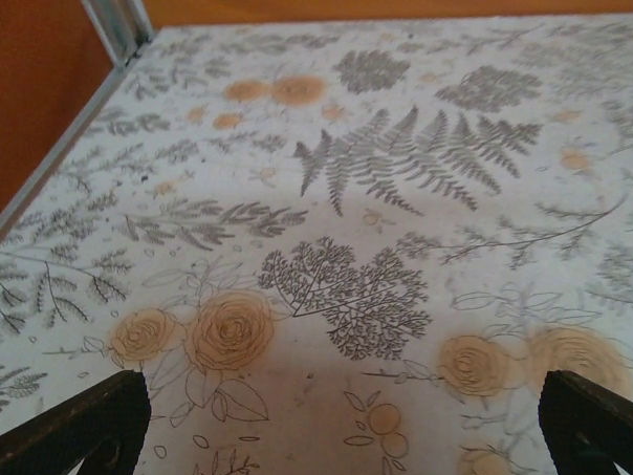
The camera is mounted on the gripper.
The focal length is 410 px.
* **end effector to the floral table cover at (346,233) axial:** 5.0 inches.
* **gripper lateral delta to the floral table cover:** 0.1 inches right.
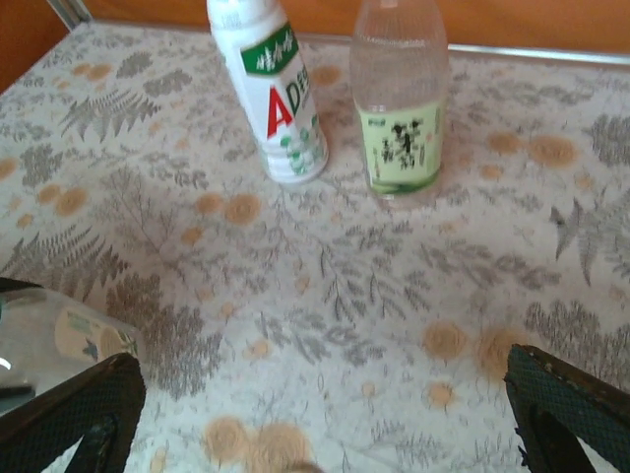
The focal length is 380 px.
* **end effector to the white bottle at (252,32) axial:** 8.4 inches.
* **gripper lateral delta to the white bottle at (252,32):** 1.8 inches left.
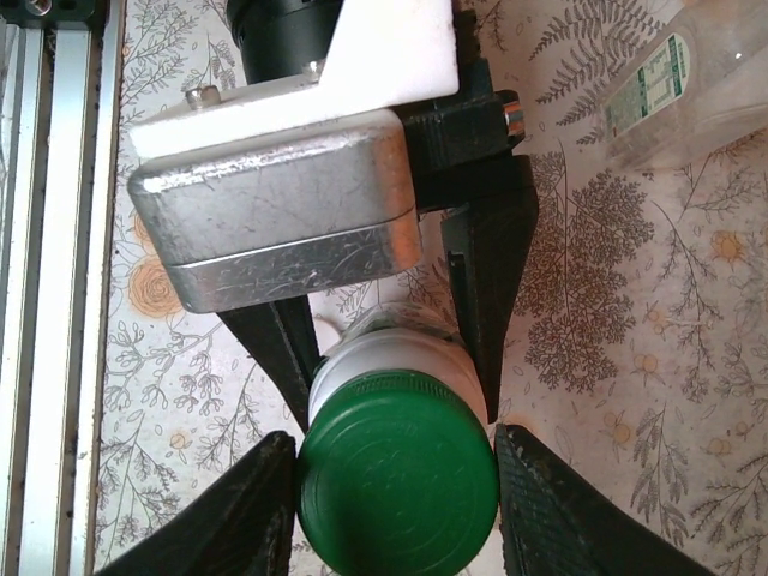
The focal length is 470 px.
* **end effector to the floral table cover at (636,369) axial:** 6.6 inches.
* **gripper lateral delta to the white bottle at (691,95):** 5.5 inches right.
